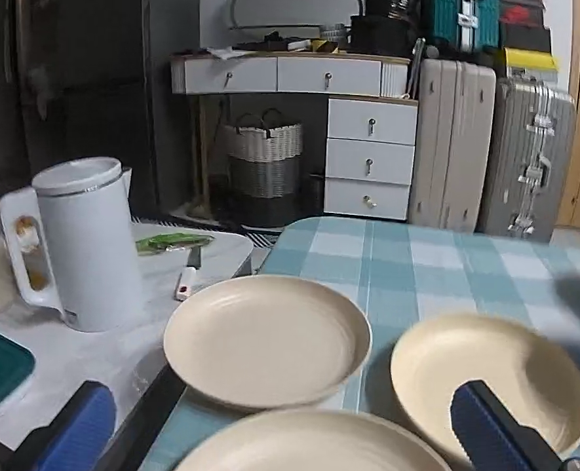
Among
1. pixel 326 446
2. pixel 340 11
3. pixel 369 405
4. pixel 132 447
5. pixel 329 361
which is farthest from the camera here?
pixel 340 11

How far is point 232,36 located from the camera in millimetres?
1878

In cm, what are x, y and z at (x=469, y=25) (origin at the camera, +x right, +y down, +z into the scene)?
(67.8, -80.8, 127.2)

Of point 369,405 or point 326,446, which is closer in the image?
point 326,446

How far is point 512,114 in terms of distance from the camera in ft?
4.313

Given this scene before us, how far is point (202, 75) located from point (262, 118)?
1.779 ft

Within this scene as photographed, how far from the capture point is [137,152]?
5.536ft

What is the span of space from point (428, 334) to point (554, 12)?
6.669 feet

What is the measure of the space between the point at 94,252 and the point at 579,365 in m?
0.612

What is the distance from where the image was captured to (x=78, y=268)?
0.492m

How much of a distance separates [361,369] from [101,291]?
1.237 ft

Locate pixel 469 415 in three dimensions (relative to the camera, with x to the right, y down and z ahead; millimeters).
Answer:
(49, 48, 94)

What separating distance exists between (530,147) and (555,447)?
140.7cm

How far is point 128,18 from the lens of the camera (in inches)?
56.43

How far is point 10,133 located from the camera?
1.863 meters

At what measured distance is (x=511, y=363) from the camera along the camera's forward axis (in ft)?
1.148

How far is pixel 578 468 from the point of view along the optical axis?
0.187 ft

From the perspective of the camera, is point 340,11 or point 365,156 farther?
point 340,11

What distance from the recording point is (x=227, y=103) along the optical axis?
6.462ft

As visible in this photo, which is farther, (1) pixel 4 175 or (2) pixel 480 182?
(1) pixel 4 175

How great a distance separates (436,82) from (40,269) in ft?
4.516

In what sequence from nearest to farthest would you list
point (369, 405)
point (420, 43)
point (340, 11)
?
point (369, 405) → point (420, 43) → point (340, 11)

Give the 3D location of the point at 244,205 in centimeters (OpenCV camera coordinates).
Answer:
(-20.0, -13.3, 175.5)
